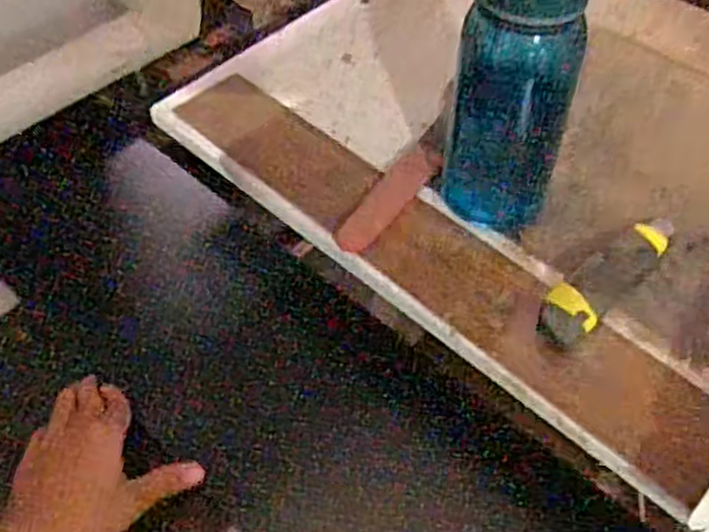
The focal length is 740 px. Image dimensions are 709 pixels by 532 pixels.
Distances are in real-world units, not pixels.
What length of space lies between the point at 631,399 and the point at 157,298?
1.343ft

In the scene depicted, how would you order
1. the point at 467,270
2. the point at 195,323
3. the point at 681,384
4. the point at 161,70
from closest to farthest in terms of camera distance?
1. the point at 681,384
2. the point at 467,270
3. the point at 195,323
4. the point at 161,70

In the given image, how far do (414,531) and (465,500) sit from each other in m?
0.05

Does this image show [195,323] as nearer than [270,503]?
No

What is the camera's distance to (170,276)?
68.3cm

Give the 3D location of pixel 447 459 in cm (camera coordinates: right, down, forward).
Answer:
(7.5, 15.5, 59.6)

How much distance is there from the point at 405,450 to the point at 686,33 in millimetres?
506

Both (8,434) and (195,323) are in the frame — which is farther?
(195,323)

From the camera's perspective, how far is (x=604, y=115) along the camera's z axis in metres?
0.69

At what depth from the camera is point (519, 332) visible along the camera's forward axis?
54.3 centimetres

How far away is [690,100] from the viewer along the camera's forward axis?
0.70 meters

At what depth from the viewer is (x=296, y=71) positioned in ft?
2.38

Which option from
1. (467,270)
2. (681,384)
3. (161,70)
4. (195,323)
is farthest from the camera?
(161,70)

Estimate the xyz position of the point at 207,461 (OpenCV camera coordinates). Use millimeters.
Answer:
(-116, 155, 589)

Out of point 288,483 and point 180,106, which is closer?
point 288,483

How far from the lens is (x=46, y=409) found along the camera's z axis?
23.99 inches

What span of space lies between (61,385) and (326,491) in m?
0.24

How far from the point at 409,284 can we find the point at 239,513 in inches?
8.71

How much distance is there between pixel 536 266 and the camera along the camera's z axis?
576 mm

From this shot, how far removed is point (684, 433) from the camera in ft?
1.62

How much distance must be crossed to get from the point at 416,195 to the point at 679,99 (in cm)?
28.7

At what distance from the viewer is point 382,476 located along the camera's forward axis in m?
0.60

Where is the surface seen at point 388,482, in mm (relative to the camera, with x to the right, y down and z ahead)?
(27, 173, 597)
